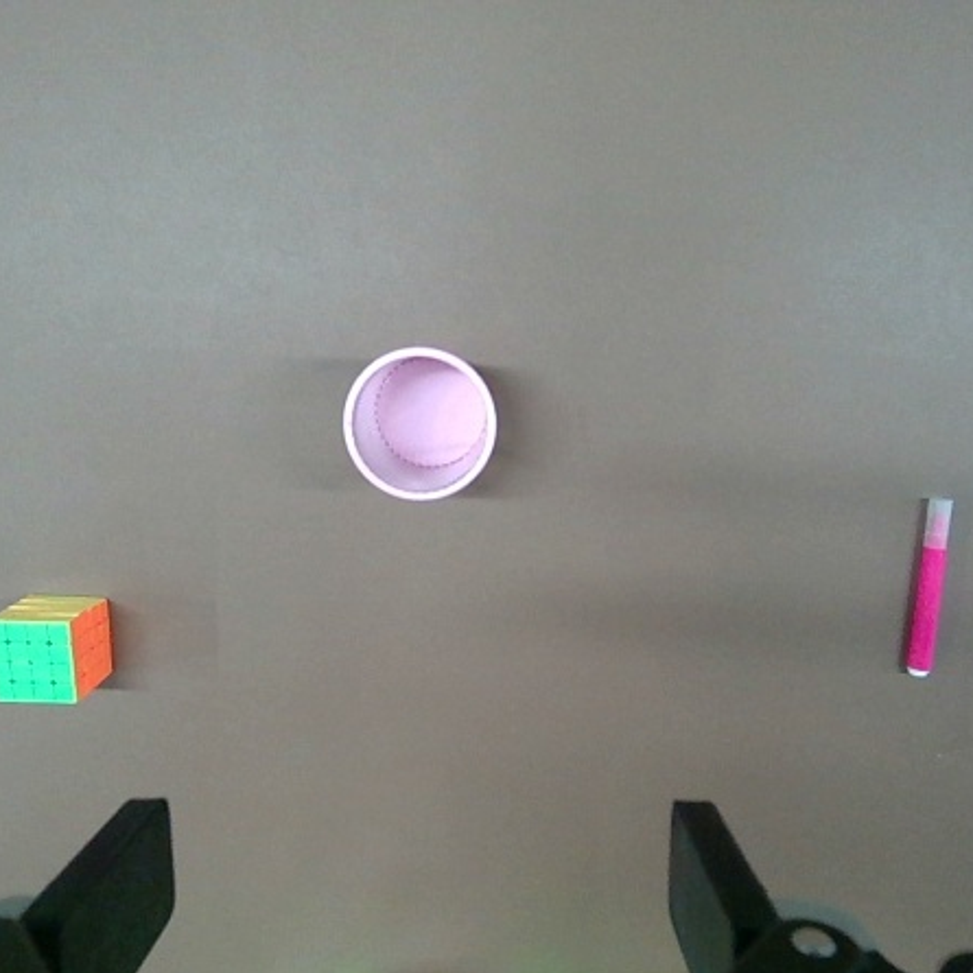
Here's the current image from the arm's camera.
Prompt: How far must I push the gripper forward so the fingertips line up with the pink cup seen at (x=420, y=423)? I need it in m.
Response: 0.433 m

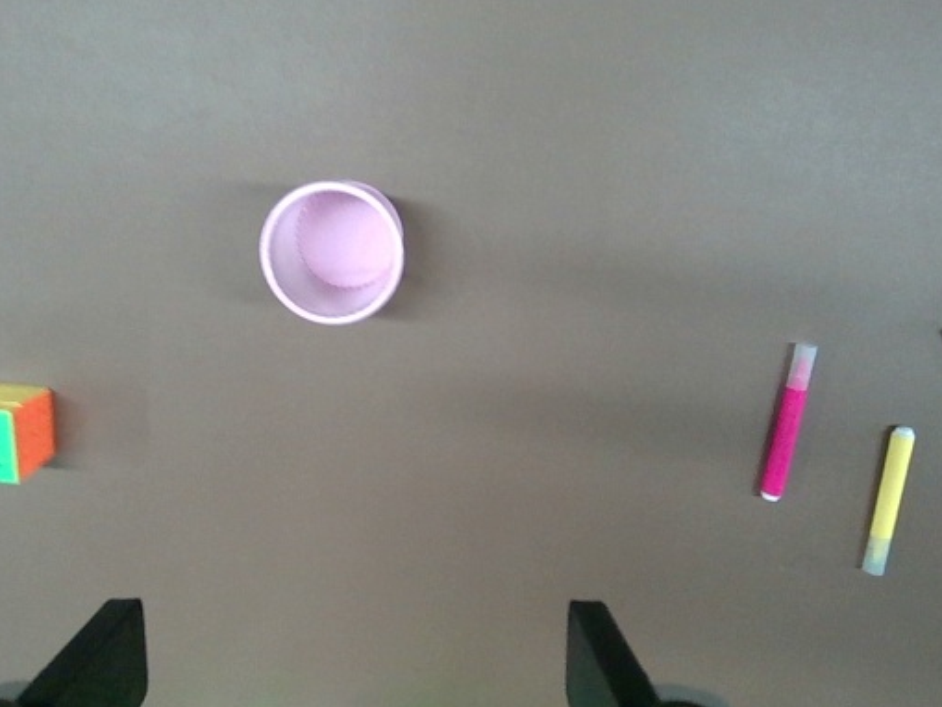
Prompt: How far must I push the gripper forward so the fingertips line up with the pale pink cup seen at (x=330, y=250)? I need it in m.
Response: 0.389 m

